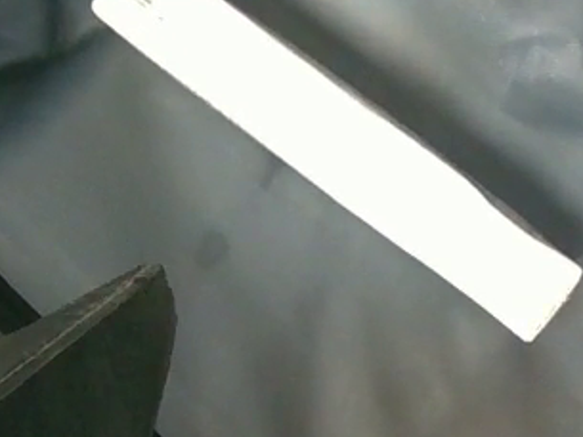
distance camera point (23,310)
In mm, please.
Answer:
223 mm or so.
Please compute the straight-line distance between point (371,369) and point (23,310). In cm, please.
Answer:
I'd say 9.5 cm.
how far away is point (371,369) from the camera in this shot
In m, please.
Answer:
About 0.236 m.
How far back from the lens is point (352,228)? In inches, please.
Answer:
About 9.8 in from the camera.
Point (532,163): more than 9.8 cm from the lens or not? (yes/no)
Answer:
yes
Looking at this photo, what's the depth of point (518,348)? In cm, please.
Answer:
24.1 cm, roughly.
